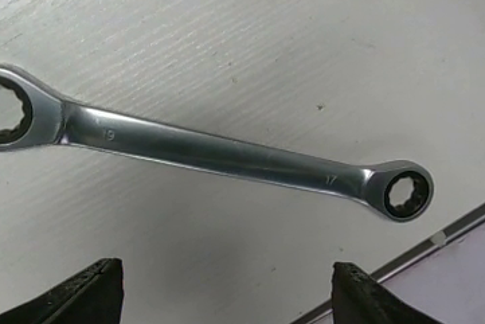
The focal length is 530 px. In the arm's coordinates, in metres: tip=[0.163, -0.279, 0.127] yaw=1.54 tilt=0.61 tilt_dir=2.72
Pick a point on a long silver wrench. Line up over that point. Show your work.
Long silver wrench: pixel (192, 145)
Where the gripper would land: (173, 175)
Offset right in the image ≈ 0.010 m
Offset up in the image ≈ 0.014 m
Image right, in the arm's axes = (cos(yaw), sin(yaw)) = (cos(1.54), sin(1.54)) = (0.031, 1.000)
Image up, in the arm's axes = (-sin(yaw), cos(yaw)) = (-1.000, 0.031)
Move = offset right * image right + offset up * image up = 0.010 * (0.031, 1.000) + 0.014 * (-1.000, 0.031) = (-0.014, 0.010) m
New position = tip + move = (0.163, -0.279) + (-0.014, 0.010) = (0.149, -0.269) m
Length of the move = sqrt((-0.014)^2 + 0.010^2) = 0.017 m
Already lined up (within 0.02 m)? 0.017 < 0.02, so yes
